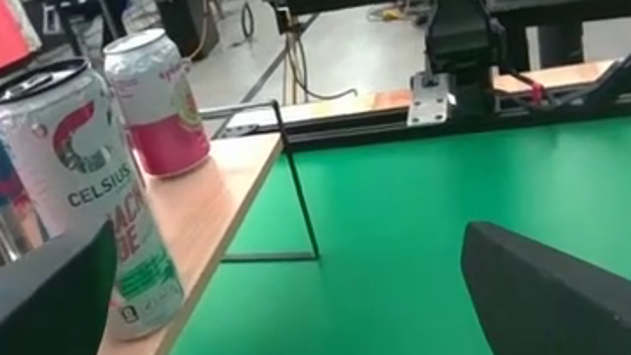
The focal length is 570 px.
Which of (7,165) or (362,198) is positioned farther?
(362,198)

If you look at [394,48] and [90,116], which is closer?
[90,116]

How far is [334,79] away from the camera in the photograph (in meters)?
3.263

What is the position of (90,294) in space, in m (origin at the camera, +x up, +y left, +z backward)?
(-0.019, 0.037, -0.089)

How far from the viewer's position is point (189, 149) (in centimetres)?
49.0

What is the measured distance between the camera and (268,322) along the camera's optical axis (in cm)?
53.2

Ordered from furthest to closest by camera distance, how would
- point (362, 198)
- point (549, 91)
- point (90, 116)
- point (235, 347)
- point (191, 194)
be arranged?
point (549, 91)
point (362, 198)
point (235, 347)
point (191, 194)
point (90, 116)

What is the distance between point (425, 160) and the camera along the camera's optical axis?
72.1 centimetres

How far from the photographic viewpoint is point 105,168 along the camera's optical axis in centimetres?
28.4

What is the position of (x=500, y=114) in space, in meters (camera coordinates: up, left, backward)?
(0.081, -0.230, -0.746)

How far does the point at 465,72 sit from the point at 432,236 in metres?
0.258

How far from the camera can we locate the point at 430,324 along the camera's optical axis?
19.33 inches

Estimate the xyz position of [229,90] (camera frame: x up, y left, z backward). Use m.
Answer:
(0.572, 0.564, -3.643)

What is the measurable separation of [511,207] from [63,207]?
459mm

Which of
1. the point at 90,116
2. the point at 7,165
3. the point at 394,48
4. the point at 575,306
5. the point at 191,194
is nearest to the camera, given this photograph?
the point at 575,306

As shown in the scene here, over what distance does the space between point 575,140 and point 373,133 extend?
9.49 inches

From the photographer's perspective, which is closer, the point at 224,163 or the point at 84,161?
the point at 84,161

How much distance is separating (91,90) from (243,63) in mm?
3866

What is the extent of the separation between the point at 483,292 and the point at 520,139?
64.6cm

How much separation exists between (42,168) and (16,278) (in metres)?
0.218

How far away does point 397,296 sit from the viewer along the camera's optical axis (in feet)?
1.729

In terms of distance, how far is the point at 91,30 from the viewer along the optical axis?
441.3 centimetres

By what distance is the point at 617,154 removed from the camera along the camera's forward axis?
0.643m
